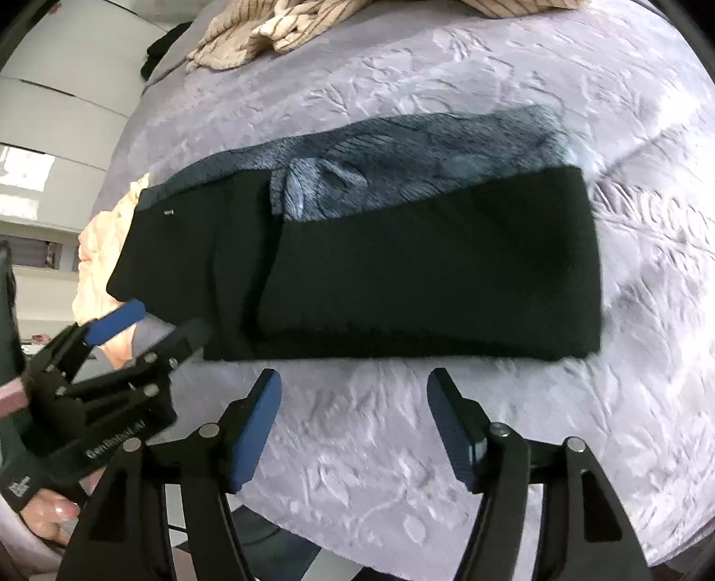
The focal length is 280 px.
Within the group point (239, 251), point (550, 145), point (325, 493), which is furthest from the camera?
point (239, 251)

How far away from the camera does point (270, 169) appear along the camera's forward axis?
24.5 cm

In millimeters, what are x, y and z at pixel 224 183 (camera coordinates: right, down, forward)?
(-140, -115, 263)

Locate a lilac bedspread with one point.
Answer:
(498,71)

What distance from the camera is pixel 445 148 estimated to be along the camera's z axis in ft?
0.55

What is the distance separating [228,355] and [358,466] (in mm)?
145

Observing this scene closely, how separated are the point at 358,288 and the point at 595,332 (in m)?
0.16

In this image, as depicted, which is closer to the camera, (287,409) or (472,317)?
(472,317)

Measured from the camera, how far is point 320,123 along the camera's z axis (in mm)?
235

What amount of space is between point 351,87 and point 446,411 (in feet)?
0.90

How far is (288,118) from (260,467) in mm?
350

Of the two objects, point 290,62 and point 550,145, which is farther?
point 290,62

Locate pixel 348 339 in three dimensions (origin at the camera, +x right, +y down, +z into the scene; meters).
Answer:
(-0.006, 0.033, 0.190)

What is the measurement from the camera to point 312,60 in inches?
10.06

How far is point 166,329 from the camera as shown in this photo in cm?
30.1

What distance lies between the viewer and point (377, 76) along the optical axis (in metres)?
0.21

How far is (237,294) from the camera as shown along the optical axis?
0.784ft

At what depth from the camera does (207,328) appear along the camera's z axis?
15.8cm
